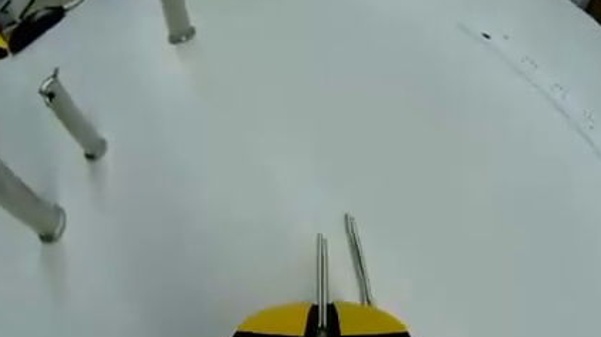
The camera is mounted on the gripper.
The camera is 13.4 cm above the tabletop.
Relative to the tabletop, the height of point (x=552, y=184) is 0.0 cm.
